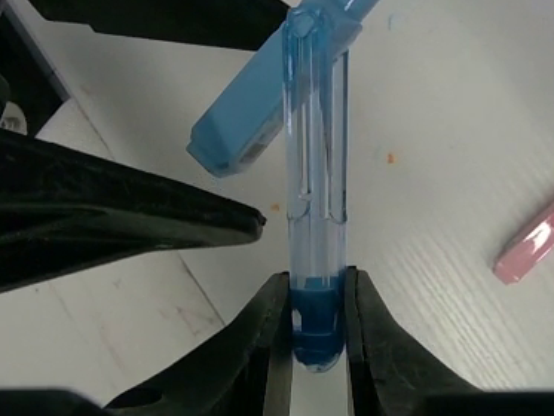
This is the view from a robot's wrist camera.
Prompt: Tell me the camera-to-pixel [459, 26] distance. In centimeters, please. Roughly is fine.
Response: It's 26 cm away.

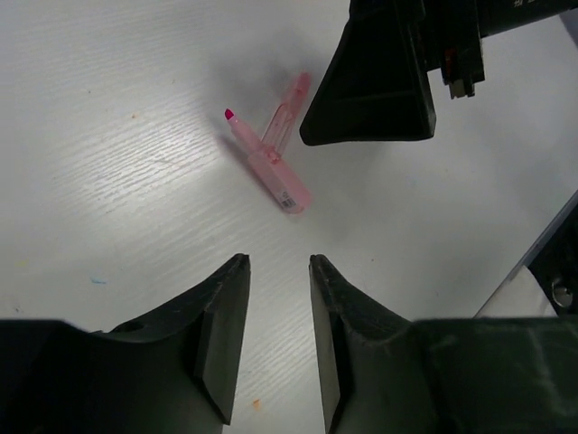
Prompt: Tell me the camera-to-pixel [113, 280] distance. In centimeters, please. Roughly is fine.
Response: It's 19 cm away.

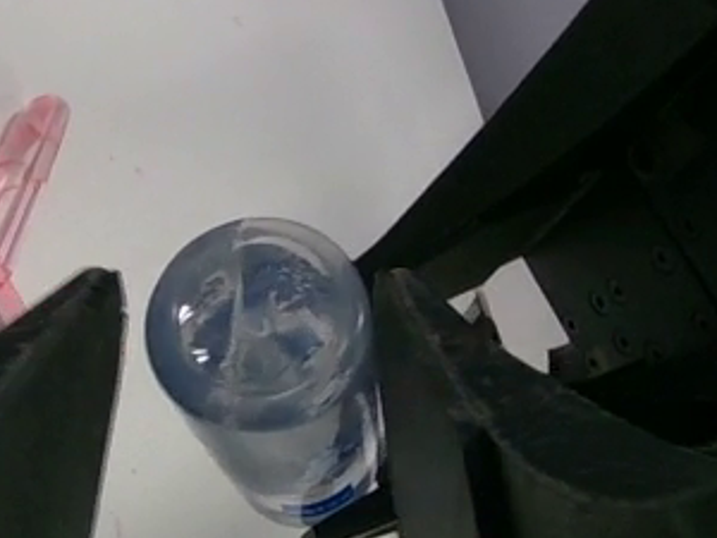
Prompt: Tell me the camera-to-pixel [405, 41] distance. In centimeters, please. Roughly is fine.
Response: It's 65 cm away.

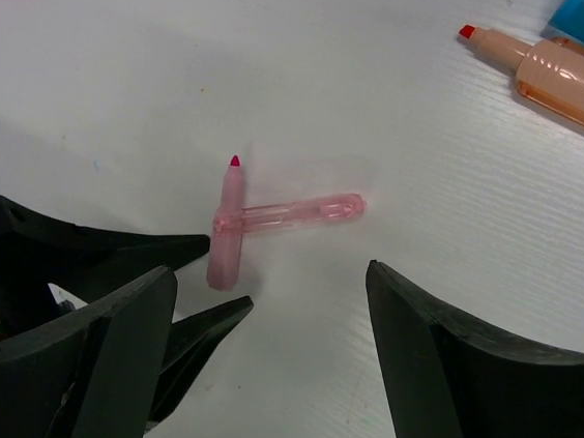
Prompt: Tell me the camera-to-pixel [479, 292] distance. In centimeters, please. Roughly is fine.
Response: It's 20 cm away.

